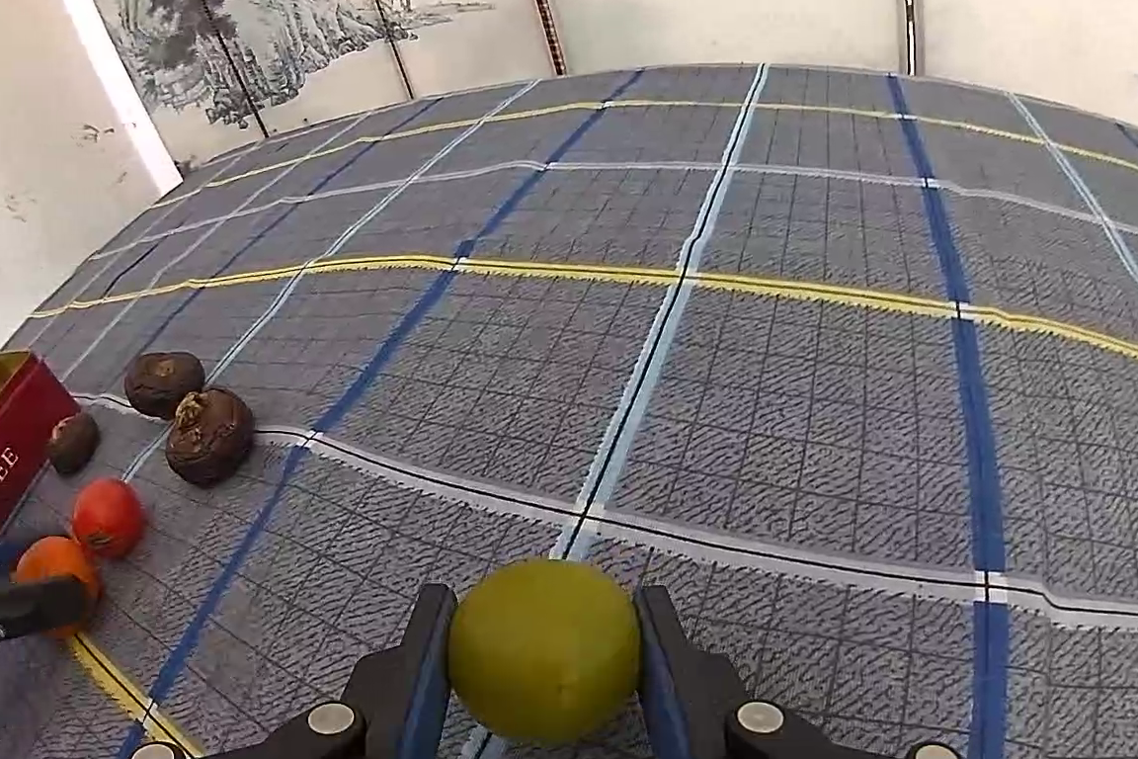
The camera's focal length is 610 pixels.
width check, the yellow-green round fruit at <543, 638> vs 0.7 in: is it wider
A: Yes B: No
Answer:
A
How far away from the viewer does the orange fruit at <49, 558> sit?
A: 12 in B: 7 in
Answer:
B
